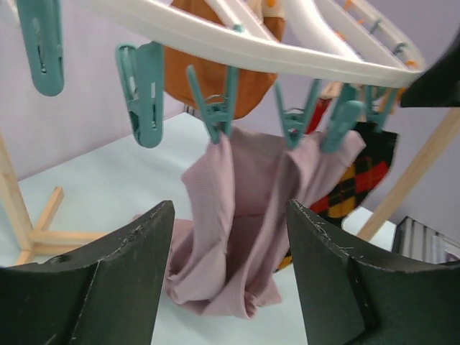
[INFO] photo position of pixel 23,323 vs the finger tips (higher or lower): lower
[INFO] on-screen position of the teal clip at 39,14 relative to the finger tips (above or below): above
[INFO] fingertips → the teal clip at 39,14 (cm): 17.6
